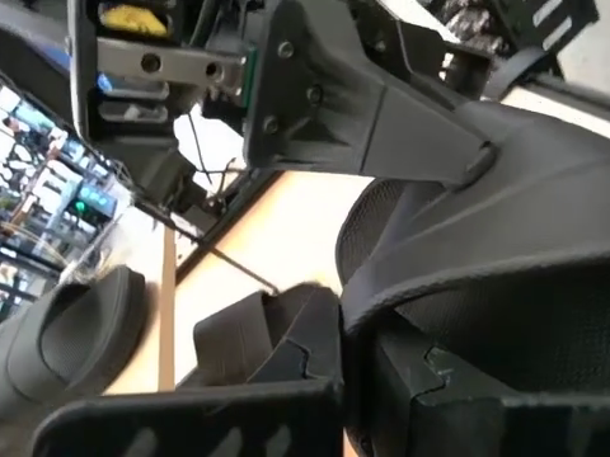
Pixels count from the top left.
What is the distance between the camera and the surface at x=381, y=333 in inches?
=> 3.1
Can you tell how far the surface at x=311, y=164 is from the camera in inches?
=> 5.2
Please determine whether the surface at x=400, y=260 is closer to the camera than the surface at x=449, y=137. True or false?
=> true
Distance from the surface at x=352, y=340 to the surface at x=449, y=137 in inches?
=> 2.7
